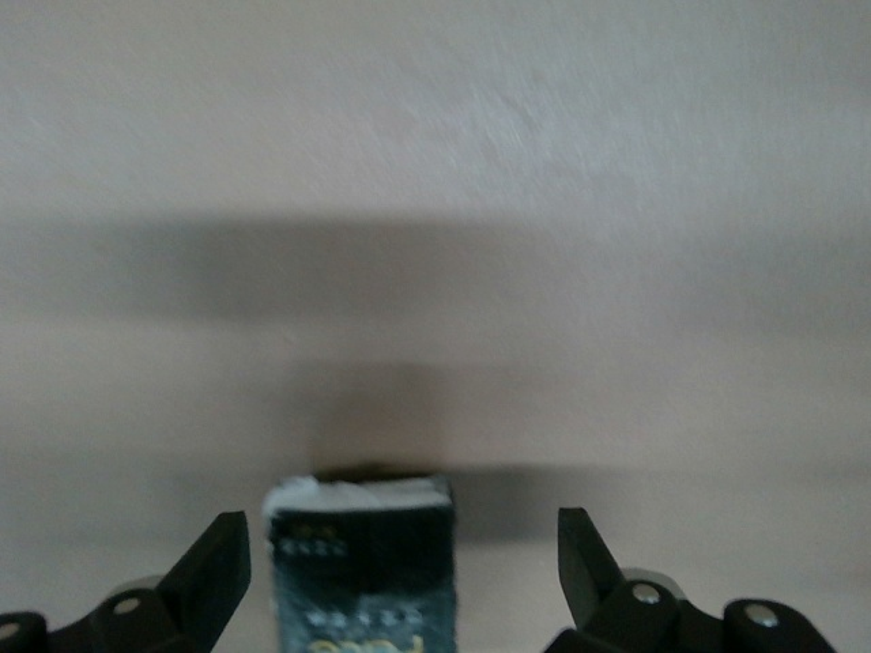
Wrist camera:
### does the gripper need to shift right to line up with the black packet @ <361, 551>
no

